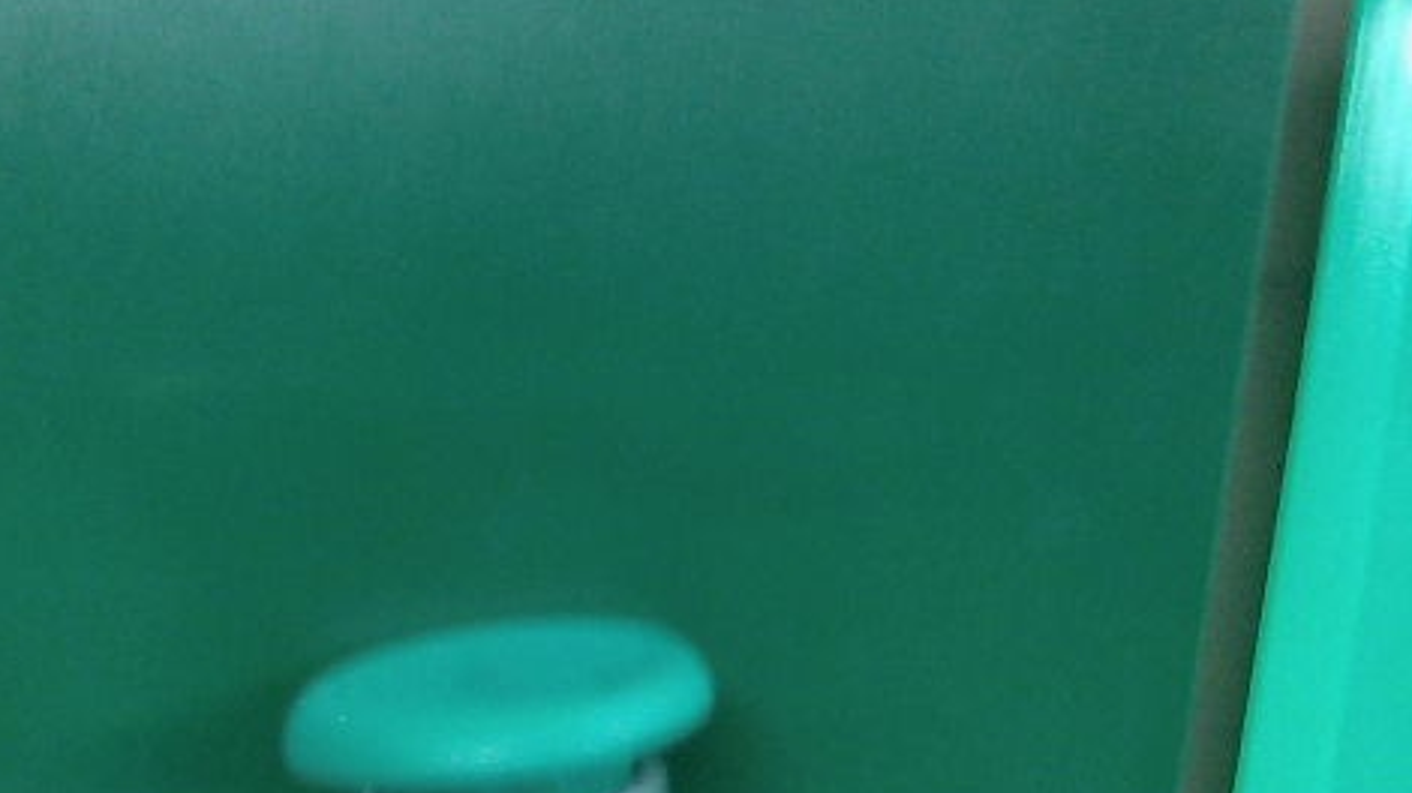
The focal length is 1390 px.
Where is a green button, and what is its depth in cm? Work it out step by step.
Position in the image: (518, 722)
Endpoints: (285, 747), (709, 700)
Apparent size = √((709 − 285)² + (747 − 700)²) = 427 px
True size ≈ 4.1 cm
Depth = focal length × true size ÷ apparent size = 1390 × 4.1 ÷ 427 = 13.3 cm
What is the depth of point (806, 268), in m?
0.137
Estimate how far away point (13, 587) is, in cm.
13.2
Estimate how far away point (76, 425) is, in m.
0.131
